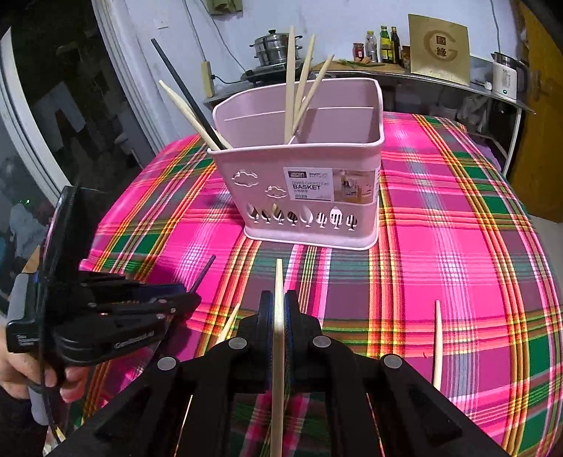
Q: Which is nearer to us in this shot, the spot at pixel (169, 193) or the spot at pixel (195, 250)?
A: spot at pixel (195, 250)
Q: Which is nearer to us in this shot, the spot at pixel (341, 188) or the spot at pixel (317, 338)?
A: spot at pixel (317, 338)
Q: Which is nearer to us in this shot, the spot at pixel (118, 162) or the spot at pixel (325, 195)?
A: spot at pixel (325, 195)
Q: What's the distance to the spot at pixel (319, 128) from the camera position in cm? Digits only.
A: 18.3
